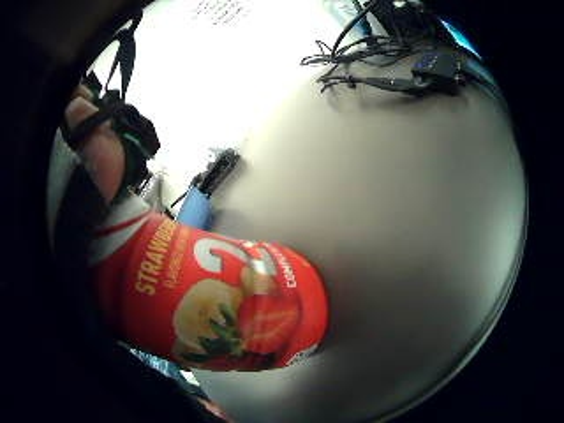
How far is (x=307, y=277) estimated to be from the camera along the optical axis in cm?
6.9

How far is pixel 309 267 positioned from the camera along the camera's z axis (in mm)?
78
